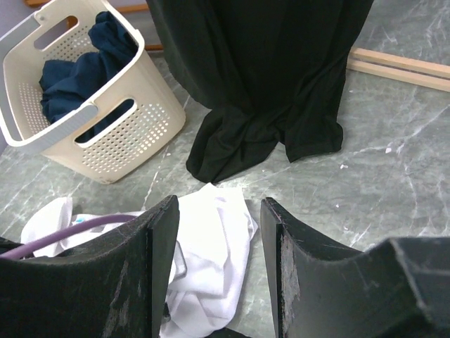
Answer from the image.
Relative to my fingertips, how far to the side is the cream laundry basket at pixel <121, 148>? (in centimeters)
Left 19.5 cm
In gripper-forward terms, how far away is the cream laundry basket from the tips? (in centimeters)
26.1 cm
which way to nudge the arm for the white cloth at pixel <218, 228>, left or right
Left
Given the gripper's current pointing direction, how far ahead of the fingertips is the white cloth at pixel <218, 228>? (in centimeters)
11.9 cm
